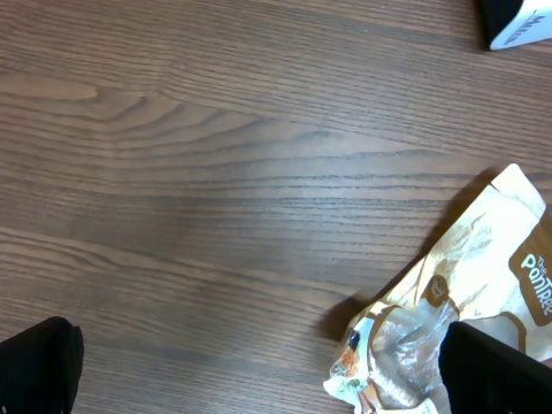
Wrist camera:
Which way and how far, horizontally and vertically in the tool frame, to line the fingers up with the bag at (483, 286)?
Right 18.0 cm, down 11.0 cm.
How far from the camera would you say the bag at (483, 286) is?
28.9 cm.
